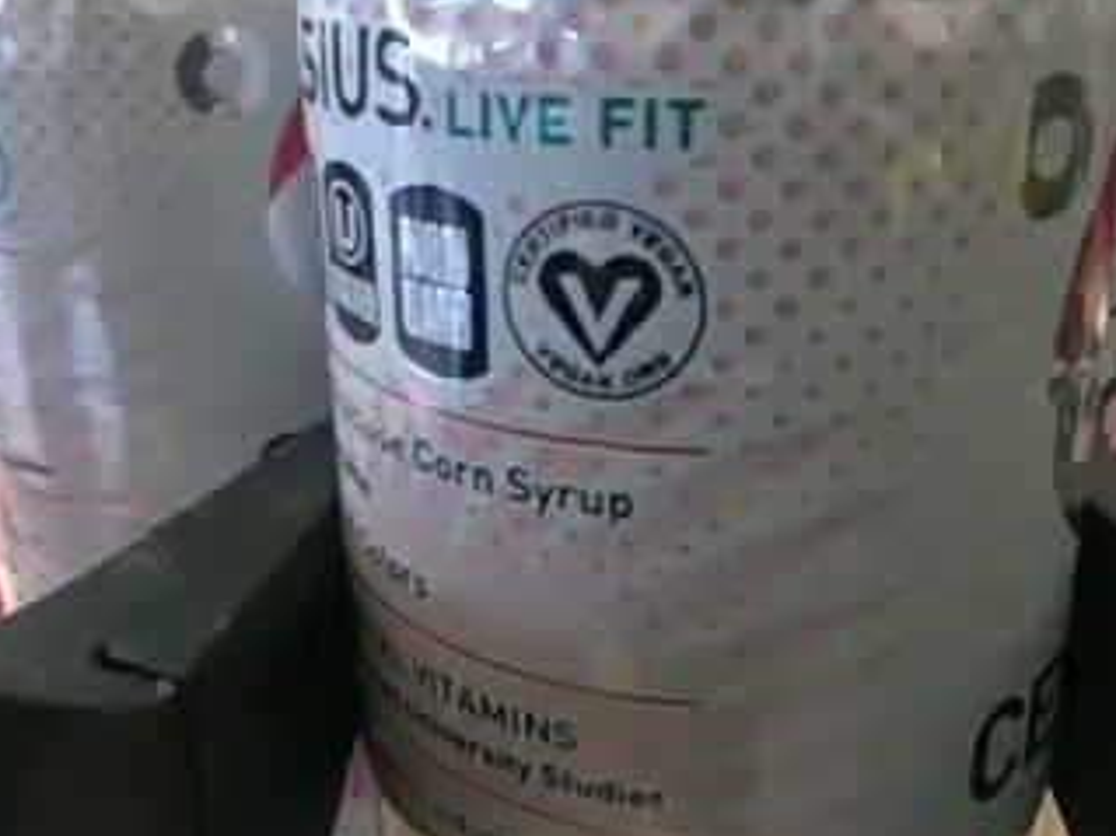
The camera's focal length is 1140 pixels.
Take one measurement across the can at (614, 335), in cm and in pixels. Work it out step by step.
True span ≈ 5.0 cm
Endpoints: (330, 335), (1096, 335)
Span in pixels = 1096 − 330 = 766 px
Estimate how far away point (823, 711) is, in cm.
7.0
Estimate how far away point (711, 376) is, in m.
0.063
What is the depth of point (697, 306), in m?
0.062
